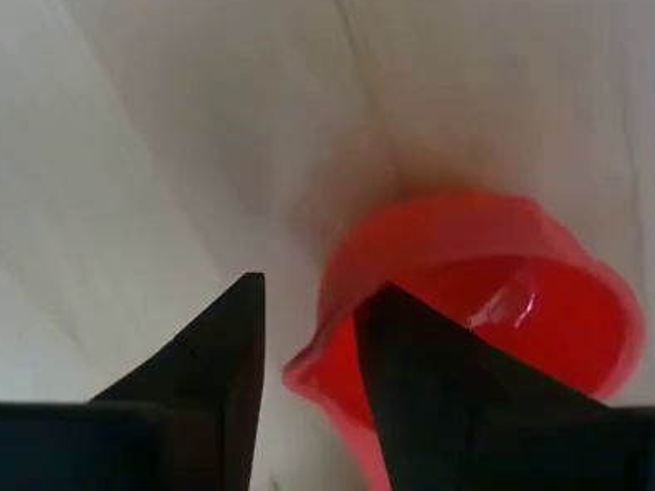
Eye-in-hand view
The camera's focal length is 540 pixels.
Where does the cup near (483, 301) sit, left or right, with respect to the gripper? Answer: right
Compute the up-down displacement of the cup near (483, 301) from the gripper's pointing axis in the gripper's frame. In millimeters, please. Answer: down by 5 millimeters
